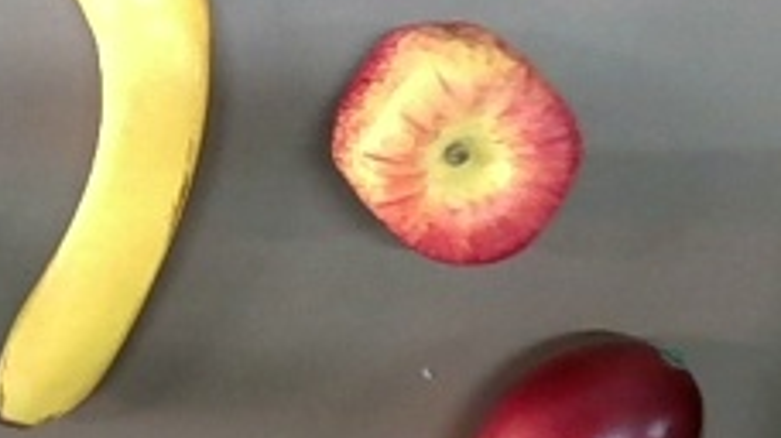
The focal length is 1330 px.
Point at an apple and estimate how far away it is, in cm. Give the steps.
Position in the image: (457, 142)
Opposite edges: (368, 53), (542, 227)
Apparent size = √((542 − 368)² + (227 − 53)²) = 246 px
True size ≈ 7.3 cm
Distance = focal length × true size / apparent size = 1330 × 7.3 / 246 = 39.5 cm
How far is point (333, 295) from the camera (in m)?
0.452
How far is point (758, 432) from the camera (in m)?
0.463
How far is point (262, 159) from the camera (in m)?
0.439
